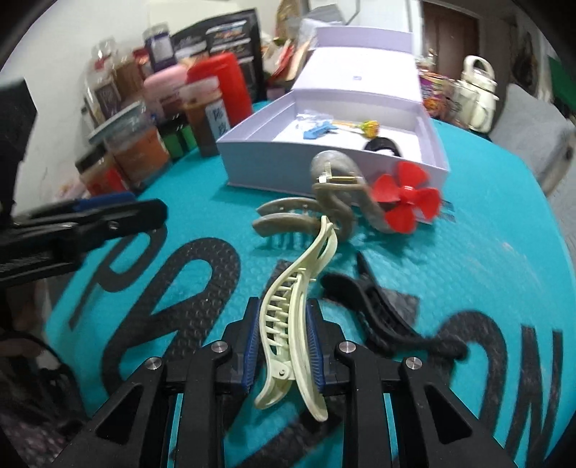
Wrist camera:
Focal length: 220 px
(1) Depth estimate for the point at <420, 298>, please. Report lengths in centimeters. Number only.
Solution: 13.2
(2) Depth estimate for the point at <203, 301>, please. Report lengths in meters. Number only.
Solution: 0.157
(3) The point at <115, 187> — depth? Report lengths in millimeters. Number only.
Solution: 258
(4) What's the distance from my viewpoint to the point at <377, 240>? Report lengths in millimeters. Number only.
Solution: 169
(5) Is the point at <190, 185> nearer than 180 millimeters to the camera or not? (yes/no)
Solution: No
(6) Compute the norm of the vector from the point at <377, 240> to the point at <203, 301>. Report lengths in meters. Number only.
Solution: 0.145
